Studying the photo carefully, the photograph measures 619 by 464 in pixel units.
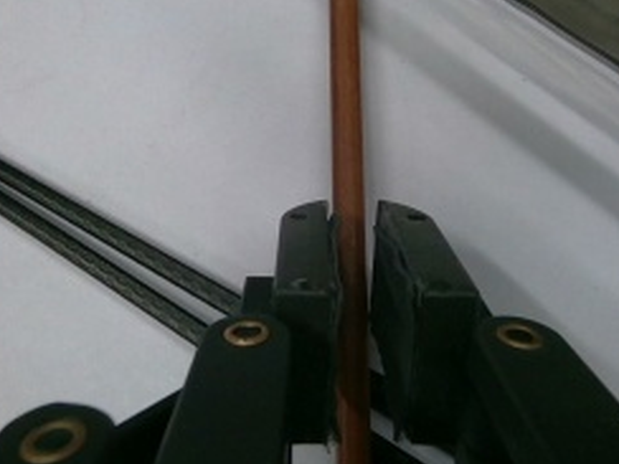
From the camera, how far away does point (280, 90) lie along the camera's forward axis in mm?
131

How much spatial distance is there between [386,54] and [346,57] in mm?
11

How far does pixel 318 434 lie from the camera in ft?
0.25

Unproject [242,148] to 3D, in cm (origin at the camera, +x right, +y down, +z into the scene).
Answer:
(-1.6, -1.9, 12.7)

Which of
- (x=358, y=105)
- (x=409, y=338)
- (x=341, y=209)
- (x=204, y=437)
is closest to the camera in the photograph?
(x=204, y=437)

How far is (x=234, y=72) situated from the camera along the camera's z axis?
0.436 ft

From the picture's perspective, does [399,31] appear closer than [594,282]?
No

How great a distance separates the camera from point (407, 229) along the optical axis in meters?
0.09

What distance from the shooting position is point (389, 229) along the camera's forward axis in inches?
3.46

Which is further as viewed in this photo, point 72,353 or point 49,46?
point 49,46

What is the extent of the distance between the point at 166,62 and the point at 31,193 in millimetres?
45

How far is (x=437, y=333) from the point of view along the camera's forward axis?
2.84 inches

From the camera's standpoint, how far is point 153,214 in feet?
0.41

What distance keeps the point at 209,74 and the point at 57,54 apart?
42mm

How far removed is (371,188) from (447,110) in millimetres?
29

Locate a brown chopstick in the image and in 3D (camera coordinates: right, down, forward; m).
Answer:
[343,92], at (0.008, -0.032, 0.125)

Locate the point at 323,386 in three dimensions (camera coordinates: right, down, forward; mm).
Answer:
(2, 20, 73)

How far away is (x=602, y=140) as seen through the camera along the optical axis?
0.12 metres
